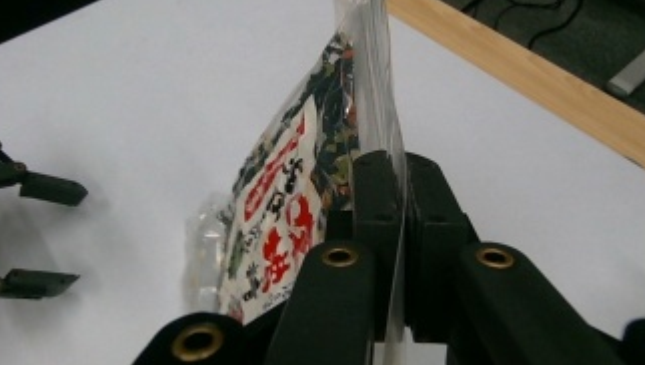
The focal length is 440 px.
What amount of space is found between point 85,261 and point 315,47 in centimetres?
28.5

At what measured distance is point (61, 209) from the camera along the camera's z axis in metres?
0.370

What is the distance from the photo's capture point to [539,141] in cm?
37.1

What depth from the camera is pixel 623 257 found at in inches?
12.25

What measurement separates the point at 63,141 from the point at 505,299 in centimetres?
43.7

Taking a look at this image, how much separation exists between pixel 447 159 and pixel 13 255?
35.3 centimetres

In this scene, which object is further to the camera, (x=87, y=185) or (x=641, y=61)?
(x=641, y=61)

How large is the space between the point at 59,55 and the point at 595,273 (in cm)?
53.9

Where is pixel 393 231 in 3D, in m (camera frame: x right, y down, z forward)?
(0.013, 0.009, 0.080)

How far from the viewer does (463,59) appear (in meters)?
0.455

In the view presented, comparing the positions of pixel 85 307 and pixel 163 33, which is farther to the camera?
pixel 163 33

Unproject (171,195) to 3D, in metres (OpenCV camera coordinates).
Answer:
(-0.124, 0.011, 0.369)

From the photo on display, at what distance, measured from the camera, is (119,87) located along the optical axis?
43.8 centimetres

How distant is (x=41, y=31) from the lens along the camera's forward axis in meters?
0.491

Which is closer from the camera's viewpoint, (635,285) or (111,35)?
(635,285)

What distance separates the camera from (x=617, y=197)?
33.7cm

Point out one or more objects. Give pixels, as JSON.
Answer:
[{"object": "bag", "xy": [371, 113]}]

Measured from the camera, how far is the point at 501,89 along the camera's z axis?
406 mm
